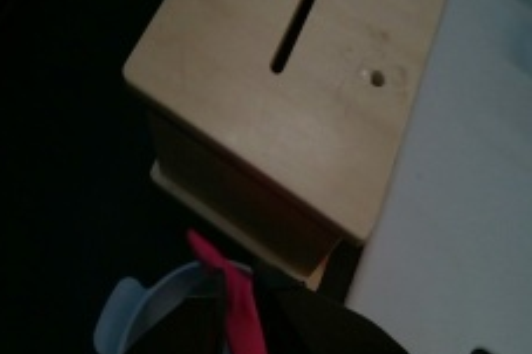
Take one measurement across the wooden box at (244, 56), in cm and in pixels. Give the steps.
Actual size ~ 16.1 cm
Opposite edges: (161, 7), (397, 147)
Size in the image = sqrt((397 - 161)**2 + (147 - 7)**2) = 274 px
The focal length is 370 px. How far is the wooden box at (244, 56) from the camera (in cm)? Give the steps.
Distance = focal length * actual size / size in the image = 370 * 16.1 / 274 = 21.7 cm
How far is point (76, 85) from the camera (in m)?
0.361
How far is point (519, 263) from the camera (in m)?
0.309
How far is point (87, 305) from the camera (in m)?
0.300
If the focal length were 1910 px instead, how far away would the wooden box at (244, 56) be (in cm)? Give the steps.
Distance = focal length * actual size / size in the image = 1910 * 16.1 / 274 = 112.2 cm
